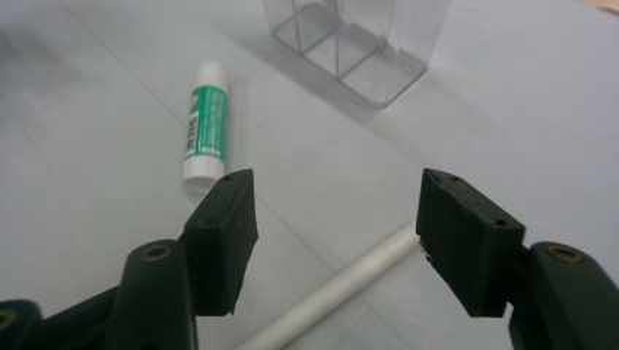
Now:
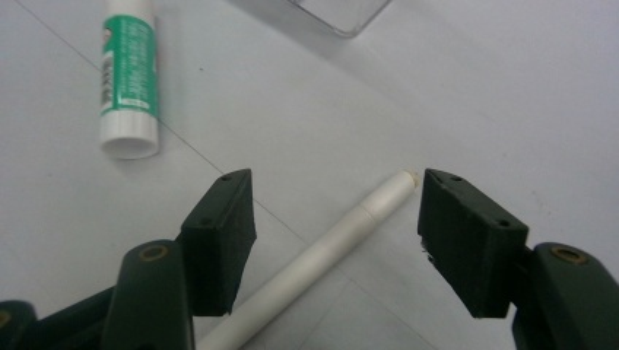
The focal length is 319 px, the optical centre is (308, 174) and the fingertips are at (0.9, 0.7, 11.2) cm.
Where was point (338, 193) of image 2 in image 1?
[363, 234]
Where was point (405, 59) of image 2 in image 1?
[425, 127]
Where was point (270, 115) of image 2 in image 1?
[312, 167]
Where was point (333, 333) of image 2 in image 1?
out of view
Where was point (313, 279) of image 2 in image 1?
[337, 303]
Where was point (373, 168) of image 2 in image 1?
[393, 215]
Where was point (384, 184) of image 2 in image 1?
[402, 229]
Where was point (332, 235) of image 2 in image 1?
[356, 267]
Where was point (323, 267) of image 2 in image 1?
[346, 294]
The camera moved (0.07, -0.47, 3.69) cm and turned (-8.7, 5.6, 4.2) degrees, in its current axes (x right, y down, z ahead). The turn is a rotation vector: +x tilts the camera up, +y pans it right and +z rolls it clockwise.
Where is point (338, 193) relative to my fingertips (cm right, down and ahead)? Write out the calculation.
Same point in image 1: (363, 234)
Lens distortion: small
Corrected for the turn = (363, 234) rotated by (8.7, -5.6, -4.2) degrees = (333, 182)
Disparity in y = 182 - 193 = -11 px
Pixels from centre = 182 - 174 = 8 px
Depth = (focal length * move down - pixels from centre * move ahead) / disparity = (319 * (-0.47) - 8 * 3.69) / (-11) = (-149.93 - 29.52) / (-11) = -179.45 / (-11) = 16.3 cm
Right of the camera = (x - centre x) * depth / focal length = (338 - 308) * 16.3 / 319 = 1.5 cm
Down from the camera = (y - centre y) * depth / focal length = (193 - 174) * 16.3 / 319 = 1.0 cm
Offset = (right, down, depth) - fingertips = (1.5, 1.0, 16.3) - (0.9, 0.7, 11.2) = (0.6, 0.3, 5.1) cm
If I closed now, would that point be between the fingertips? no
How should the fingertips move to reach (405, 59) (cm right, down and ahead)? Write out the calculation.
Same point in image 1: (425, 127)
Lens distortion: small
Corrected for the turn = (425, 127) rotated by (8.7, -5.6, -4.2) degrees = (389, 71)
Disparity in x = 389 - 405 = -16 px
Pixels from centre = 389 - 308 = 81 px
Depth = (focal length * move right - pixels from centre * move ahead) / disparity = (319 * 0.07 - 81 * 3.69) / (-16) = (22.33 - 298.89) / (-16) = -276.56 / (-16) = 17.3 cm
Right of the camera = (x - centre x) * depth / focal length = (405 - 308) * 17.3 / 319 = 5.3 cm
Down from the camera = (y - centre y) * depth / focal length = (59 - 174) * 17.3 / 319 = -6.2 cm
Offset = (right, down, depth) - fingertips = (5.3, -6.2, 17.3) - (0.9, 0.7, 11.2) = (4.4, -6.9, 6.1) cm
If I closed now, would that point be between the fingertips? no
